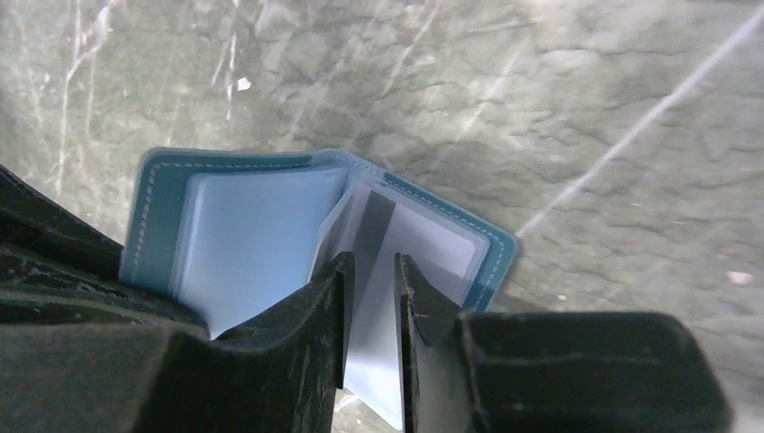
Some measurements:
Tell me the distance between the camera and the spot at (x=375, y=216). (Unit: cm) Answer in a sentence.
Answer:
Seen from the camera, the spot at (x=375, y=216) lies at a depth of 15.5 cm.
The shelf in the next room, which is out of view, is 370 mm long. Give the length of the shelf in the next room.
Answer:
The shelf in the next room is 370 mm long.
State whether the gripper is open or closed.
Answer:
The gripper is partly open.
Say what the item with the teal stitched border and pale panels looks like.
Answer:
A folded, wallet-like item
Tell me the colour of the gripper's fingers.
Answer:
The gripper's fingers are black.
